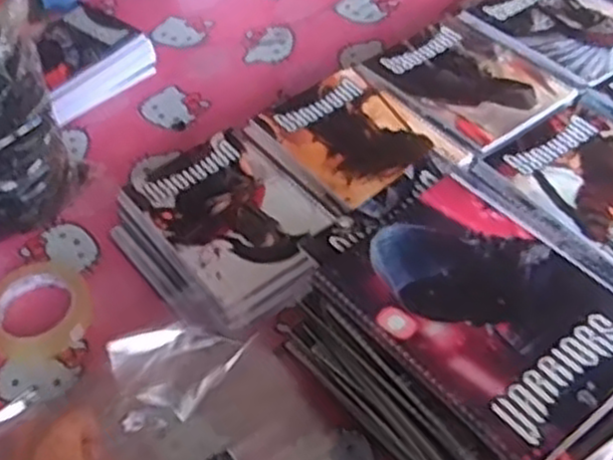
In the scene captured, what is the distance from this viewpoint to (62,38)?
1031 mm

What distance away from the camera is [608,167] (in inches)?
32.48

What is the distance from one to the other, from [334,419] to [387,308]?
0.578 ft

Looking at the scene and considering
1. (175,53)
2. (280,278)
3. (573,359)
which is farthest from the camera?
(175,53)

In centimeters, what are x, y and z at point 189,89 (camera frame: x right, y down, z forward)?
(-15.6, -18.7, 102.0)

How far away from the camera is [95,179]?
35.64 inches

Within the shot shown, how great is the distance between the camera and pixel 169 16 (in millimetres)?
1146

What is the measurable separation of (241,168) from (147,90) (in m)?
0.272

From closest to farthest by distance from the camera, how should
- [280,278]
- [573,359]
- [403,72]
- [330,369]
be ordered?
[573,359] < [330,369] < [280,278] < [403,72]

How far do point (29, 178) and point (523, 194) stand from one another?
506 mm

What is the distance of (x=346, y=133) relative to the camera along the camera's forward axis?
0.877m

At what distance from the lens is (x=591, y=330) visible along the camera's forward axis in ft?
1.771

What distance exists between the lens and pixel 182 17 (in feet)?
3.747

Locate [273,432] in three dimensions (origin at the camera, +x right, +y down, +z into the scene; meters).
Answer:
(-0.030, 0.177, 0.685)

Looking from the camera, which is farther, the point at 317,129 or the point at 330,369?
the point at 317,129

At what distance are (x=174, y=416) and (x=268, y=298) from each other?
0.136 meters

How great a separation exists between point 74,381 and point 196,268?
6.23 inches

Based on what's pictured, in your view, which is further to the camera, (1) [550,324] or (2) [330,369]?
(2) [330,369]

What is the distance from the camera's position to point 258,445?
0.680m

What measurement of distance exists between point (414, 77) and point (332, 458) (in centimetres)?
47.3

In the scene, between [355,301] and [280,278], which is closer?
[355,301]

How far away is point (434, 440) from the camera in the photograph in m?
0.556

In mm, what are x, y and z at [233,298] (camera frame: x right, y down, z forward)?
(-69, 63, 722)
